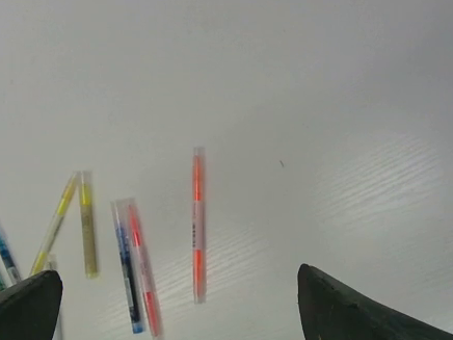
What is the depth value of the blue pen at (120, 220) (cm)? Format: JSON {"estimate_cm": 44}
Fingertips: closer than 50 cm to the orange pen at (197, 161)? Format: JSON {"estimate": true}
Left/right offset of the blue pen at (120, 220) with respect to the end effector (cm)? Format: JSON Positive means right. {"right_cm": -7}
